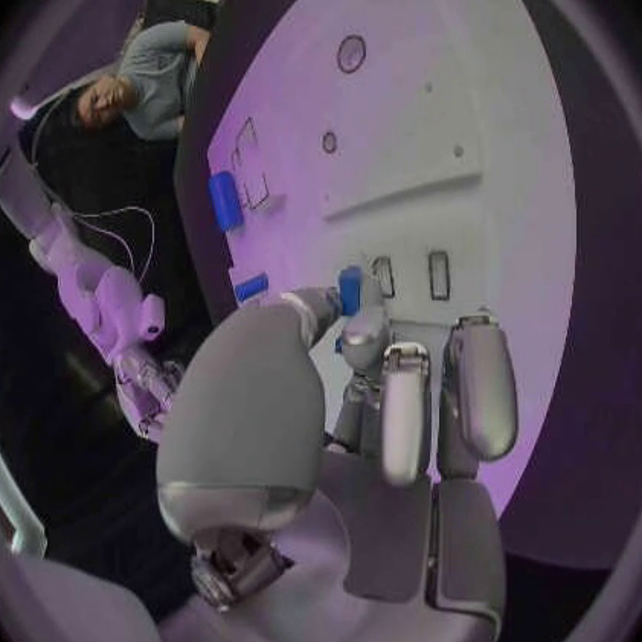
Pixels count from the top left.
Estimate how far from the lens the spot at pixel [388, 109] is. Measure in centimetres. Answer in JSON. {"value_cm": 9.1}
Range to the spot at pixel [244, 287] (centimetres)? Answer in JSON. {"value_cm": 21.6}
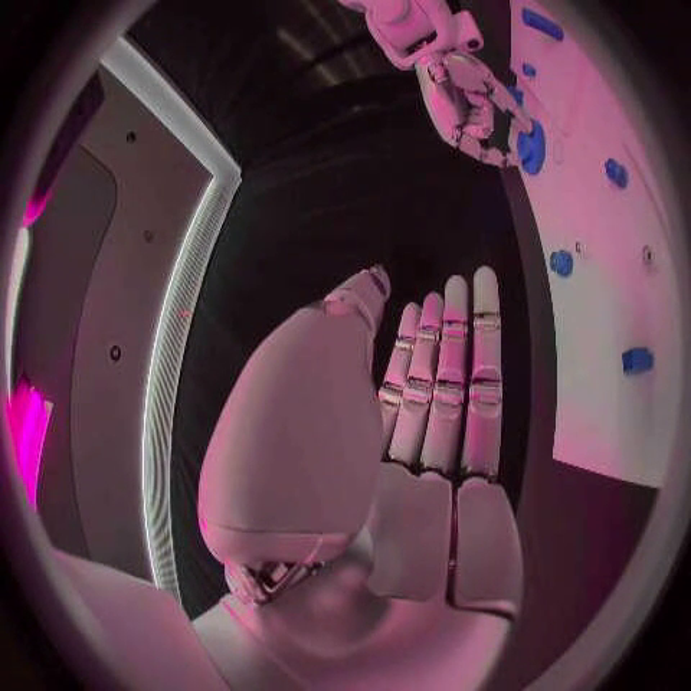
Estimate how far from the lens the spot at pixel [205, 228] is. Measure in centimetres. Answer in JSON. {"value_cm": 120.4}
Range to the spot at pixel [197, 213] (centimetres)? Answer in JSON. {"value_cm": 114.3}
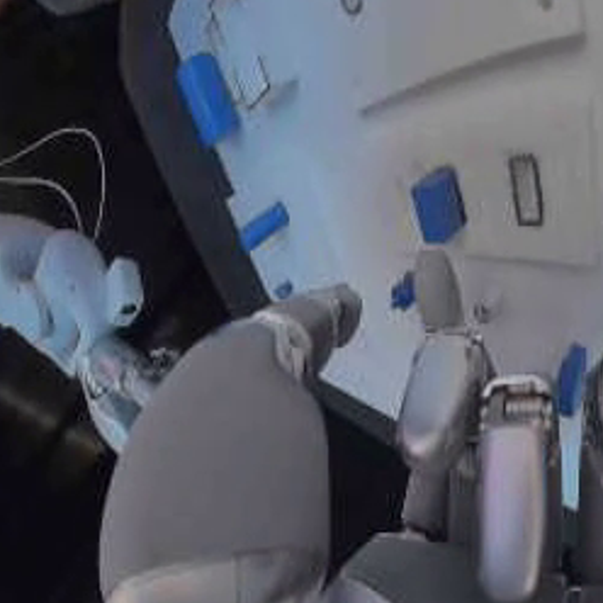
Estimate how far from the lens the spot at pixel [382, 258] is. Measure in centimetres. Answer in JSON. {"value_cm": 20.6}
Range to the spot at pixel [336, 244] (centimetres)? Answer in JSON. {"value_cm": 23.9}
